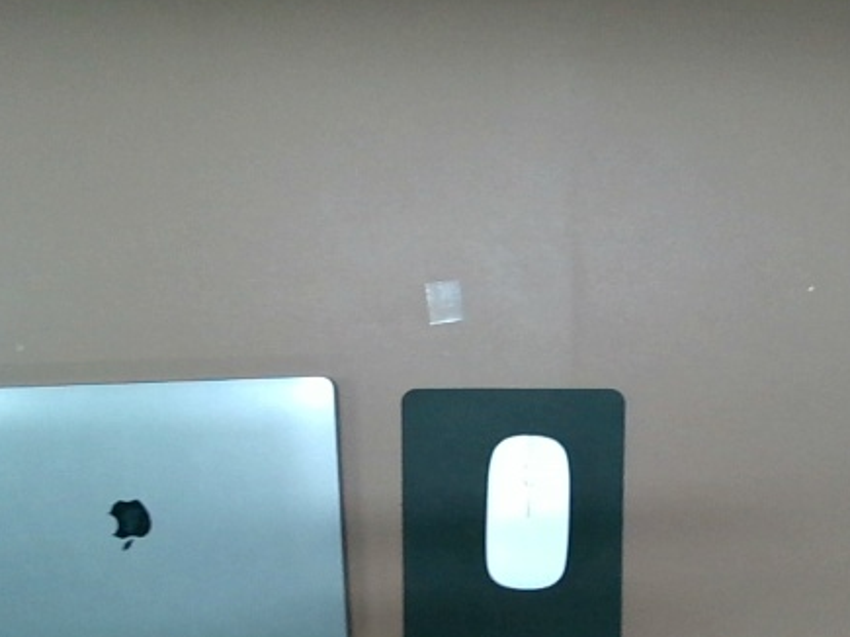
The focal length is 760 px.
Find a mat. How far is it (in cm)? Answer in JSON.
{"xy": [444, 622], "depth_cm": 56.9}
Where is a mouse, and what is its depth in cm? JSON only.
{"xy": [524, 510], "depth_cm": 56.1}
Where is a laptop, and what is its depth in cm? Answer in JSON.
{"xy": [131, 522], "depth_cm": 55.7}
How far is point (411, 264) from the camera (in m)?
0.547
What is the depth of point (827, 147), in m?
0.536
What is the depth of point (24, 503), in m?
0.557
